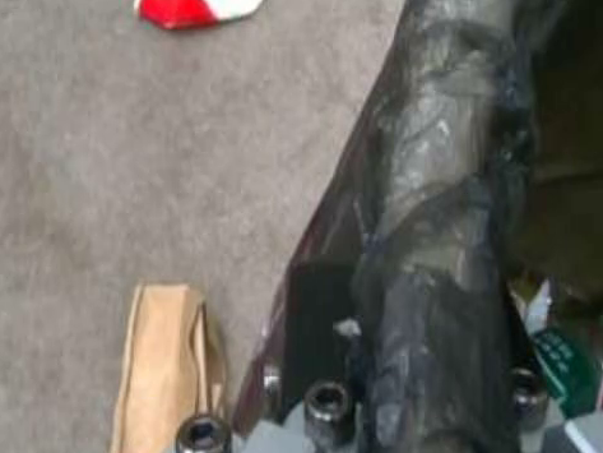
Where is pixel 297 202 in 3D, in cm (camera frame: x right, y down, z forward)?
(-0.3, -1.6, 57.9)

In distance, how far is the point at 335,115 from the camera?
62.2cm

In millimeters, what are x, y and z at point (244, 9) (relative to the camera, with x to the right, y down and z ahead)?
(-61, -174, 677)

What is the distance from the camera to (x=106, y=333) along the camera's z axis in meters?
0.526

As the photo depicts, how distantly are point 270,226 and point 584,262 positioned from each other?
33.0 cm

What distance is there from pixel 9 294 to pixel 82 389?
0.101 m

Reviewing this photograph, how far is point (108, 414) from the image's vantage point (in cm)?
49.6

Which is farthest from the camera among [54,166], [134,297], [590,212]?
[54,166]

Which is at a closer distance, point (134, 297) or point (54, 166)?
point (134, 297)

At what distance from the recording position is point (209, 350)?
480 mm

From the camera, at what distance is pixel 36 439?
0.488 meters

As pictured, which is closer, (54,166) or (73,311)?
(73,311)

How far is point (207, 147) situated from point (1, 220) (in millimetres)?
195

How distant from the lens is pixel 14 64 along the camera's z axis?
2.158 feet

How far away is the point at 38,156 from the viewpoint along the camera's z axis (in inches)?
23.79

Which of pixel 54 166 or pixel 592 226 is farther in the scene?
pixel 54 166

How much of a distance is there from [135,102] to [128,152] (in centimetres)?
4.7

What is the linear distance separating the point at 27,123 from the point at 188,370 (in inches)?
11.49

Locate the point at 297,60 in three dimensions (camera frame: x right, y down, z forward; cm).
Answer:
(-0.3, -12.9, 65.5)

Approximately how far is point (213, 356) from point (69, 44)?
34.0 cm

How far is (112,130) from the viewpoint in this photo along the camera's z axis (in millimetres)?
618

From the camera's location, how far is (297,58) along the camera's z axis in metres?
0.655

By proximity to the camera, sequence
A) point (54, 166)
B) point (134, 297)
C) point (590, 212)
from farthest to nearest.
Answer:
point (54, 166) > point (134, 297) > point (590, 212)
